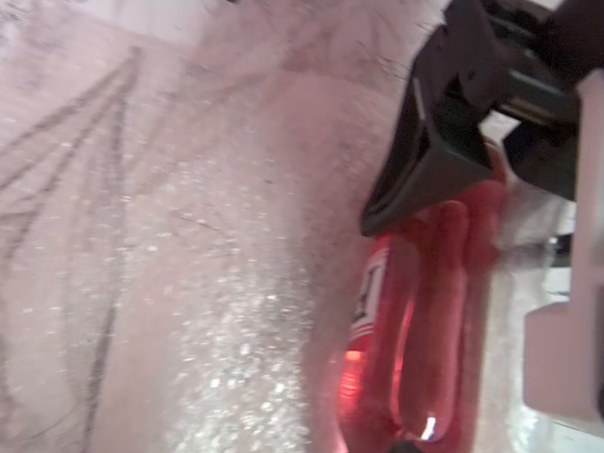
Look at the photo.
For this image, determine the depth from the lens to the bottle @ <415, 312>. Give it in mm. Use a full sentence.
The distance from the camera to the bottle @ <415, 312> is 210 mm.
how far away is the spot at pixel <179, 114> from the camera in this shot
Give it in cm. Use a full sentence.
The spot at pixel <179, 114> sits 27.2 cm from the camera.
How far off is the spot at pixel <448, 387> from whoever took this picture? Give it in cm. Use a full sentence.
Measured from the camera, the spot at pixel <448, 387> is 19.7 cm away.
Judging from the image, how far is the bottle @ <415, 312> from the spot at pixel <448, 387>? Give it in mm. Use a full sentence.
Between the bottle @ <415, 312> and the spot at pixel <448, 387>, the distance is 30 mm.
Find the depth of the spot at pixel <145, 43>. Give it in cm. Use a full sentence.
Looking through the camera, the spot at pixel <145, 43> is about 28.9 cm away.
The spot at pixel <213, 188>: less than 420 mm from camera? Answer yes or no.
yes
